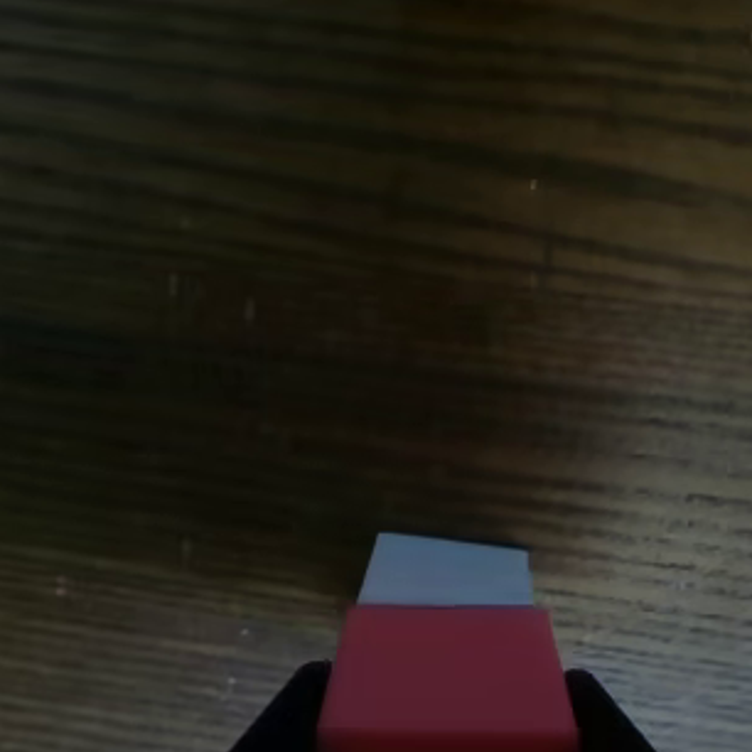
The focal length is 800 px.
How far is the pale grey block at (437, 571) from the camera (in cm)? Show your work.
Physical span ≈ 2.6 cm
Opposite edges: (366, 568), (531, 576)
Span in pixels = √((531 − 366)² + (576 − 568)²) = 165 px
Depth = focal length × physical span ÷ span in pixels = 800 × 2.6 ÷ 165 = 12.6 cm
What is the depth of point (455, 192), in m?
0.125
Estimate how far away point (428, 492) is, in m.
0.136
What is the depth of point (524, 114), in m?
0.122
